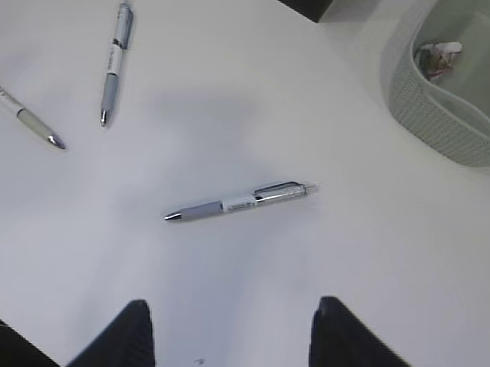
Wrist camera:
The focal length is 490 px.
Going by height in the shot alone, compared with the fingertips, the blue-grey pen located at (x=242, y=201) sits higher.
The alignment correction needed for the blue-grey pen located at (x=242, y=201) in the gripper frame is 2 cm to the right and 11 cm down.
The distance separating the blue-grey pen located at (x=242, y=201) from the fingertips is 34 cm.
